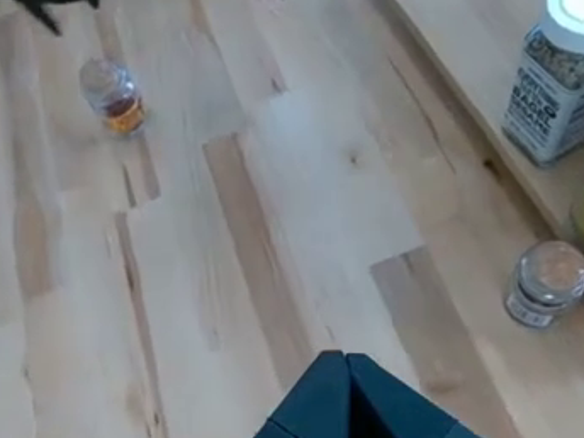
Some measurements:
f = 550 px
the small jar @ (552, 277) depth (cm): 31
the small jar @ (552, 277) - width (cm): 4
